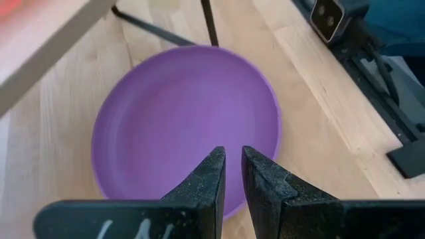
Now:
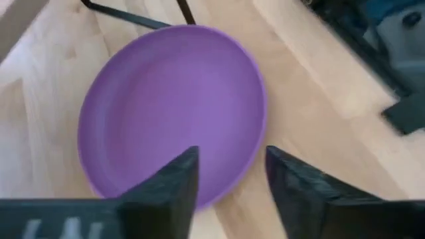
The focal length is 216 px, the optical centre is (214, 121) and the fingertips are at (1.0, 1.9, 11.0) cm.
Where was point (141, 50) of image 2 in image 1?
[162, 66]
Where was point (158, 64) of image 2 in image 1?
[177, 79]
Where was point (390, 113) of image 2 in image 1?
[394, 154]
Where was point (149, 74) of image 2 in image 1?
[167, 88]
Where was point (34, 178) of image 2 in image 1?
[40, 174]
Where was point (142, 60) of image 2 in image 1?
[162, 74]
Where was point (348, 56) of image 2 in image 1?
[360, 94]
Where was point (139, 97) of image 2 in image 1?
[155, 110]
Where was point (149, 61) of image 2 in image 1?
[169, 75]
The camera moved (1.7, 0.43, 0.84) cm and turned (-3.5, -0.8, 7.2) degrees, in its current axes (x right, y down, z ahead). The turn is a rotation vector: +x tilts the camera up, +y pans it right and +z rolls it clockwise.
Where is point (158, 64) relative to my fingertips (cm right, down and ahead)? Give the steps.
In image 1: (177, 79)
Lens distortion: small
Corrected for the turn = (177, 79) rotated by (3.5, 0.8, -7.2) degrees = (174, 70)
Shift in x = 174 - 158 = 16 px
Pixels from centre = 174 - 214 = -40 px
Depth = (focal length * move right - pixels from centre * move ahead) / shift = (216 * 1.7 - (-40) * 0.84) / 16 = (367.2 - (-33.6)) / 16 = 400.8 / 16 = 25.1 cm
Right of the camera = (x - centre x) * depth / focal length = (158 - 214) * 25.1 / 216 = -6.5 cm
Down from the camera = (y - centre y) * depth / focal length = (64 - 121) * 25.1 / 216 = -6.6 cm
Offset = (right, down, depth) - fingertips = (-6.5, -6.6, 25.1) - (1.0, 1.9, 11.0) = (-7.5, -8.5, 14.1) cm
Between the fingers? no
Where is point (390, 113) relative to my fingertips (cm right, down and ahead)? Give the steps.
In image 1: (394, 154)
Lens distortion: small, but the point shifts too little to triangulate reliably
Depth ≈ 17.4 cm
Right of the camera ≈ 14.4 cm
Down from the camera ≈ -0.7 cm
Offset = (right, down, depth) - fingertips = (14.4, -0.7, 17.4) - (1.0, 1.9, 11.0) = (13.4, -2.6, 6.4) cm
Between the fingers? no
